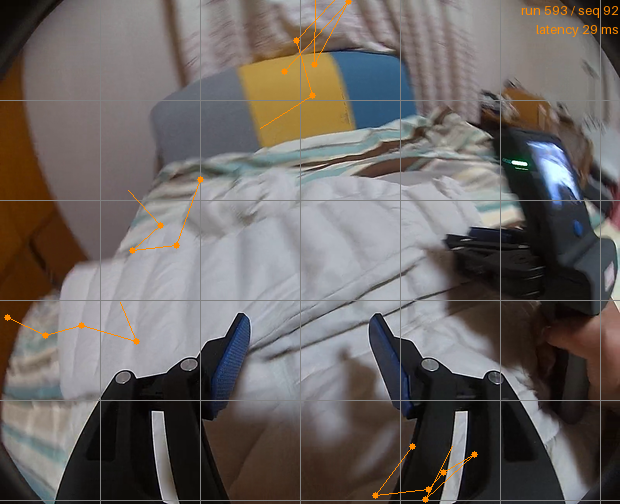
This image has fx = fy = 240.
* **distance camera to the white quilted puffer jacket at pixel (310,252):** 19.6 centimeters.
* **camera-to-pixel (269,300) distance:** 16.4 centimeters.
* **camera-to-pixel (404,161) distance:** 40.6 centimeters.
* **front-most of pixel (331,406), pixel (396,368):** Pixel (396,368).
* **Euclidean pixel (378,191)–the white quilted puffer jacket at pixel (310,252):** 16.2 centimeters.
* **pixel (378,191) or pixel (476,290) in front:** Pixel (476,290).
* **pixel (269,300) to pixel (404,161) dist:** 38.3 centimeters.
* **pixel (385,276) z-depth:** 17.3 centimeters.
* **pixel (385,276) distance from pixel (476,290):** 7.9 centimeters.
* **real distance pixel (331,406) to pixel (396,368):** 6.2 centimeters.
